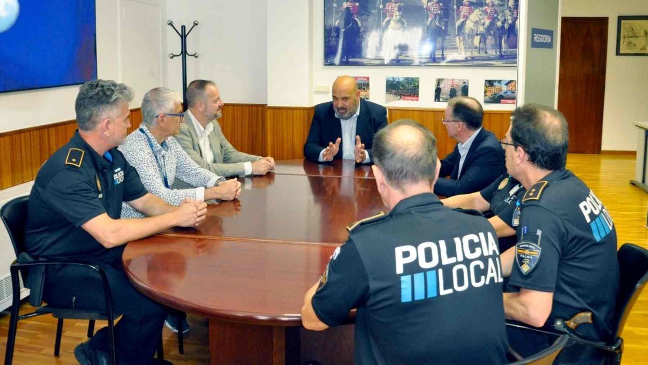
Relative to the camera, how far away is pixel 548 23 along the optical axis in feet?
20.7

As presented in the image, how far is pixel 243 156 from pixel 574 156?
26.9ft

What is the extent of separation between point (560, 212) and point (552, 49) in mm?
4873

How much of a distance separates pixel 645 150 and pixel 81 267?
7.39 metres

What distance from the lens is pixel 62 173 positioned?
262cm

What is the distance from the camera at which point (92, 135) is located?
2785mm

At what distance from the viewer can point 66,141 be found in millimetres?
4980

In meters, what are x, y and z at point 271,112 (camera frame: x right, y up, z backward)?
(-0.54, 0.72, -6.80)

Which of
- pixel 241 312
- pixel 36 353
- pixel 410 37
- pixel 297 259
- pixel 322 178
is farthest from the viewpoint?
pixel 410 37

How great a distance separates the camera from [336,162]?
4.77 metres

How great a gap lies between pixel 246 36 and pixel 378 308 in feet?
19.2

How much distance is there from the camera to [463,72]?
6.60m

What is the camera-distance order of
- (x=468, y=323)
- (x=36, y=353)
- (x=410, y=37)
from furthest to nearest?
(x=410, y=37), (x=36, y=353), (x=468, y=323)

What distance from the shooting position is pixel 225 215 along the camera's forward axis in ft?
10.2

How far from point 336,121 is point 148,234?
257cm

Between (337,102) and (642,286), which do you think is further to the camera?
(337,102)

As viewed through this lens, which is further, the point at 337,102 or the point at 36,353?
the point at 337,102

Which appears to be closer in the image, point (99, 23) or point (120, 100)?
point (120, 100)

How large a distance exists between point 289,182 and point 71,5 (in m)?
2.32

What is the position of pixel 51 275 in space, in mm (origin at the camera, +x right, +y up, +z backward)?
(-1117, -382, -2713)

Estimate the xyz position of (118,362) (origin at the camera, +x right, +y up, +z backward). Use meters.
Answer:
(-0.85, -0.74, -2.73)

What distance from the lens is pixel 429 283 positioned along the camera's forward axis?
1.57 meters

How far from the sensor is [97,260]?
2.82 meters
